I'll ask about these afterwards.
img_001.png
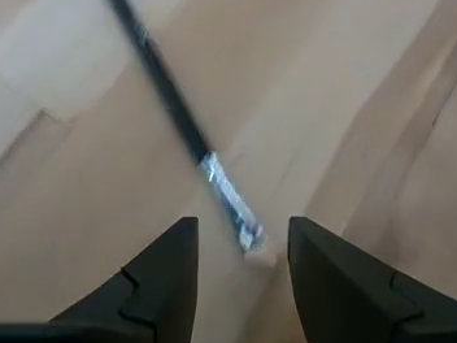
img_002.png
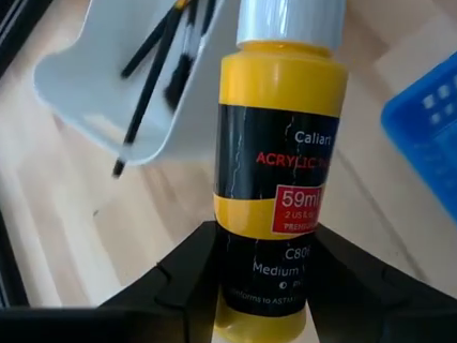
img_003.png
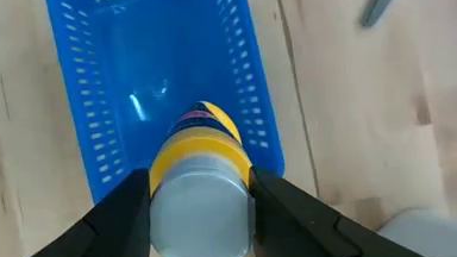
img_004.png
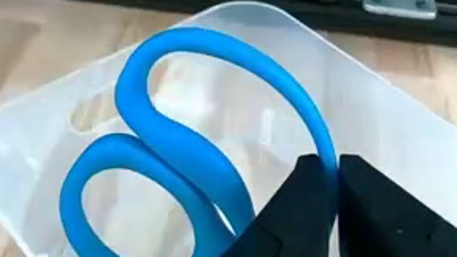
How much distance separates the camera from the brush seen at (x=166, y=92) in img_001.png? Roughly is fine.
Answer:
Roughly 137 millimetres.
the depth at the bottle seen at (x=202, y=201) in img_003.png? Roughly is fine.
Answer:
The camera is 93 millimetres from the bottle seen at (x=202, y=201) in img_003.png.
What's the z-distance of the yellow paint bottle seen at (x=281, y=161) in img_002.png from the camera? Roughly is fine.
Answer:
It's about 79 millimetres away.
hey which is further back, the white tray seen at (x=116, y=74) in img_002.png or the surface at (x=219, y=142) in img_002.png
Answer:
The white tray seen at (x=116, y=74) in img_002.png is more distant.
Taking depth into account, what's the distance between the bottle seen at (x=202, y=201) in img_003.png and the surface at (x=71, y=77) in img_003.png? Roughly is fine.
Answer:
Around 158 millimetres.
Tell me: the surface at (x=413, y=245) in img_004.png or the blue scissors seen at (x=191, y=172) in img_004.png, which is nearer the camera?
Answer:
The surface at (x=413, y=245) in img_004.png is nearer.
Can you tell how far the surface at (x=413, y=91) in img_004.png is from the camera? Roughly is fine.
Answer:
Depth: 316 millimetres.
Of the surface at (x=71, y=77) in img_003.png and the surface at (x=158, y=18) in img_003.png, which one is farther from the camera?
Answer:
The surface at (x=158, y=18) in img_003.png is the more distant one.
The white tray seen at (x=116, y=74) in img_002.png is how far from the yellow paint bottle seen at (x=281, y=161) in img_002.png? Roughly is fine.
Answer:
roughly 249 millimetres
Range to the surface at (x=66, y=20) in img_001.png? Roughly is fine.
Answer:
It's about 143 millimetres away.
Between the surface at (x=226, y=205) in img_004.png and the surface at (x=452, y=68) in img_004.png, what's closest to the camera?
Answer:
The nearer one is the surface at (x=226, y=205) in img_004.png.
